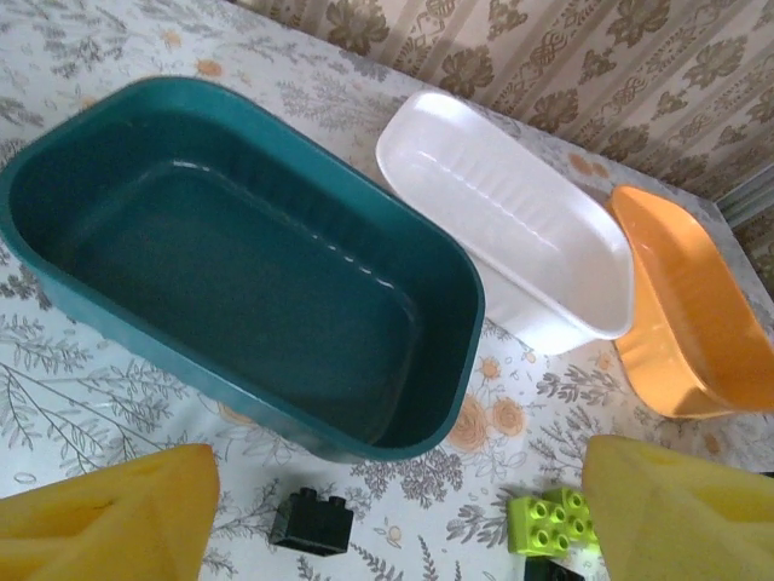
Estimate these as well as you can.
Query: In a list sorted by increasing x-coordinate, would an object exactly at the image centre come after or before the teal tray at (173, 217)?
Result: after
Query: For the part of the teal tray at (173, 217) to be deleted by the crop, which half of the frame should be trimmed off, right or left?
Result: left
